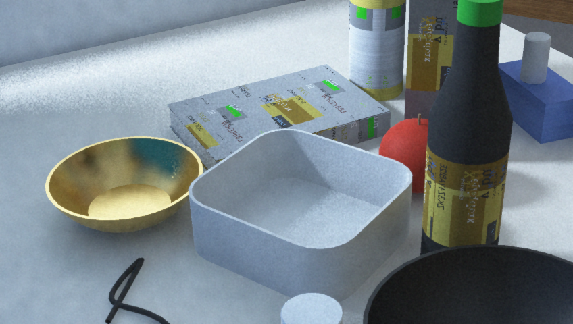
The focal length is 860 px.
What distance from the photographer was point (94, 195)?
31.32 inches

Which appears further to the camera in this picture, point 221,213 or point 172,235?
point 172,235

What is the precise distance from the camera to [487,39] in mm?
580

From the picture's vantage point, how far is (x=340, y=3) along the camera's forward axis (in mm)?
1206

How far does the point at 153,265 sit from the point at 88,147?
0.16 metres

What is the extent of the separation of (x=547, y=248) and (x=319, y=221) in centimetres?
19.2

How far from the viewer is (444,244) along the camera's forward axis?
0.66 m

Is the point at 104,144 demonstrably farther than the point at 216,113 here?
No

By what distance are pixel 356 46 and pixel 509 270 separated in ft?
1.23

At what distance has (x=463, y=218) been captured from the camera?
0.64m

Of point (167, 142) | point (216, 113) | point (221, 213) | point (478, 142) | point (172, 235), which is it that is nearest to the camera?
point (478, 142)

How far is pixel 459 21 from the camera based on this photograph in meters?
0.58

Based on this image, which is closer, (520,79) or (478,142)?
(478,142)

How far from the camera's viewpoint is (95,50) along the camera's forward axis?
1.09 meters

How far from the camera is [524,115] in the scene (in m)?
0.88

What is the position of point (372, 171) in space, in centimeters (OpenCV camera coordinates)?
(7.6, 0.9, 75.6)

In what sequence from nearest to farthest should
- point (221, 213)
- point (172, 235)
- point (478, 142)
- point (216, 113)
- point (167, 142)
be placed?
point (478, 142), point (221, 213), point (172, 235), point (167, 142), point (216, 113)

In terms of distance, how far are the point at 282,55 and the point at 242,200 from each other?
0.33 metres

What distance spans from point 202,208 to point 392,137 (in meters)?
0.19

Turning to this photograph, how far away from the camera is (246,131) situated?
33.30 inches

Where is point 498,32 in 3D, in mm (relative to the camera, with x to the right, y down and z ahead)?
(143, -88, 583)

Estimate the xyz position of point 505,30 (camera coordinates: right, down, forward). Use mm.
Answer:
(280, -168, 1104)

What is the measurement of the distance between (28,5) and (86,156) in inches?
12.89
